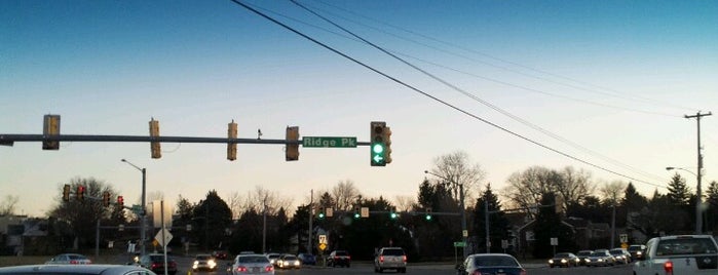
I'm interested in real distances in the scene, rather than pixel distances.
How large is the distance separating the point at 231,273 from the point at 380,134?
11.0m

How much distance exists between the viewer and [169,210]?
2212cm

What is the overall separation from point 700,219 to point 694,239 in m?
44.5

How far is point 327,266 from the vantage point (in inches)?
3091

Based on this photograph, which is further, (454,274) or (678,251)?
(454,274)

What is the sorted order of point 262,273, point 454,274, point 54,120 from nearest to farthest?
point 54,120 < point 262,273 < point 454,274

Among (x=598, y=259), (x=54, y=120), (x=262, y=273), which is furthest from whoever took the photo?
(x=598, y=259)

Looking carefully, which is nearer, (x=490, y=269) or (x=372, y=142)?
(x=490, y=269)

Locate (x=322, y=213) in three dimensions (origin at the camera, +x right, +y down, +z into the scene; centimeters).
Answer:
(-295, 611, 6041)

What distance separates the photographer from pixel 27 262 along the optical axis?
70.1 metres

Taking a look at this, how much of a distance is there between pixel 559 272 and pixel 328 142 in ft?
90.9

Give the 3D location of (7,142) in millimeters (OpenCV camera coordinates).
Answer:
(-10657, 140, 22953)

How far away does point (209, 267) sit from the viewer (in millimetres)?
57250

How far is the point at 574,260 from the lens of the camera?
2714 inches

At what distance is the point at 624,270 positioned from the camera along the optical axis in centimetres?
5209

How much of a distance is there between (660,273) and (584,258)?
2066 inches

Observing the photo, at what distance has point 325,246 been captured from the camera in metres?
67.2

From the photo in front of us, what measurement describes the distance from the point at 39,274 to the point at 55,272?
16 centimetres

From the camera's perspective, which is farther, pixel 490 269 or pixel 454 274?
pixel 454 274

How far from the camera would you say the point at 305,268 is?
233ft

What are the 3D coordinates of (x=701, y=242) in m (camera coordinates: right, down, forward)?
(8.52, 2.62, 18.84)

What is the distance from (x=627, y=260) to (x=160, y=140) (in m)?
59.6

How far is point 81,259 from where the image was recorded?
2079 inches
